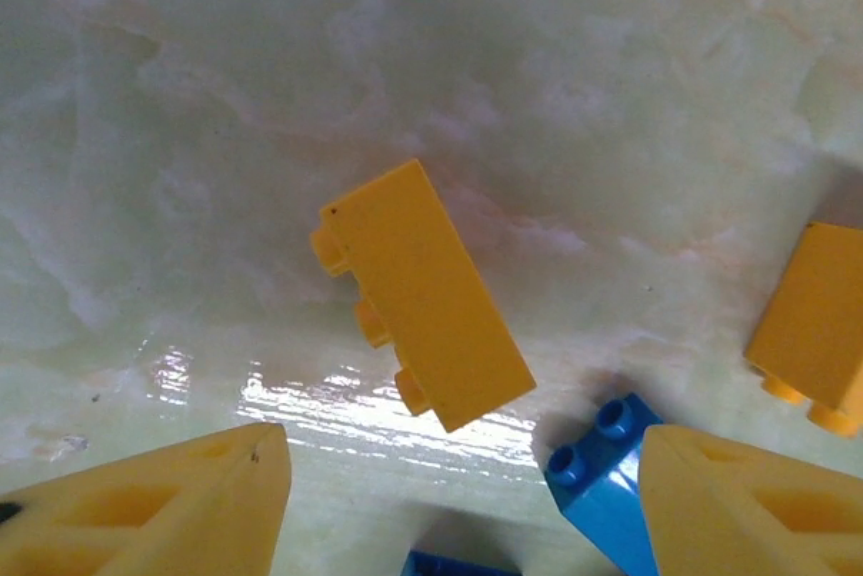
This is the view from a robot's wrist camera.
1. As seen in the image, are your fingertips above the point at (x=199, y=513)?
yes
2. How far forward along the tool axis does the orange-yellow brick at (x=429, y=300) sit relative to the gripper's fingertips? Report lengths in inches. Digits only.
0.6
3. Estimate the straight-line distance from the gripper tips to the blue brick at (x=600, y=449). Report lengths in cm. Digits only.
5.4
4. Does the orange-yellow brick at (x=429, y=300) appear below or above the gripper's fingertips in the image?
above
